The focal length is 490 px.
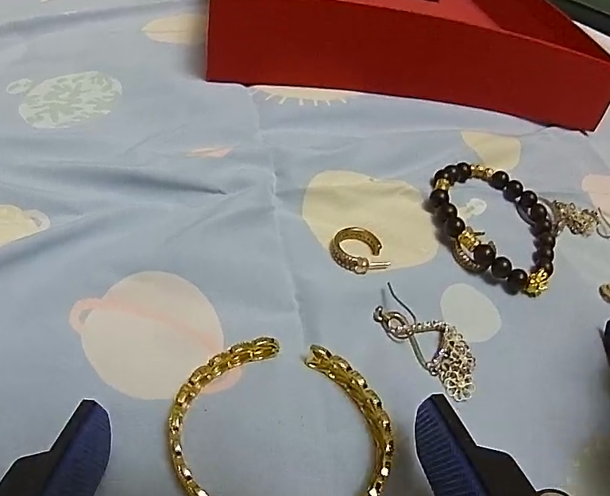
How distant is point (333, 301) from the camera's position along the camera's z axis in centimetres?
15.5

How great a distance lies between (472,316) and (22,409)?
0.14 m

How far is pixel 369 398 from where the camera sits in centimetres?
13.0

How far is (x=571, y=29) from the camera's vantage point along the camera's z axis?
0.28 m

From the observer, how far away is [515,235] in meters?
0.19

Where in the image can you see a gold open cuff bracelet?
(283, 445)

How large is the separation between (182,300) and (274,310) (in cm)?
2.8

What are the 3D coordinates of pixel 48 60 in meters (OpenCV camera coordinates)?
(-0.137, -0.106, 0.230)

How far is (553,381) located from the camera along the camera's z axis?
0.488 feet

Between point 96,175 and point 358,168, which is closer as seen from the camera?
point 96,175

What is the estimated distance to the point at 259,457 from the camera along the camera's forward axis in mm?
118

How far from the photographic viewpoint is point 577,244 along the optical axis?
0.20 m

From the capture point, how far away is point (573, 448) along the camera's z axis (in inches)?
5.22

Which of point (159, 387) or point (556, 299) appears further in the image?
point (556, 299)

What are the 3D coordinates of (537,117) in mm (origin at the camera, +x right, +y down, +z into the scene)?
(137, -77, 259)

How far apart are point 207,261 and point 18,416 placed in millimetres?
76

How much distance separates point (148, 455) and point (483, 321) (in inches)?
4.53

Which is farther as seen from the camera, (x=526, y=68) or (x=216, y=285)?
(x=526, y=68)
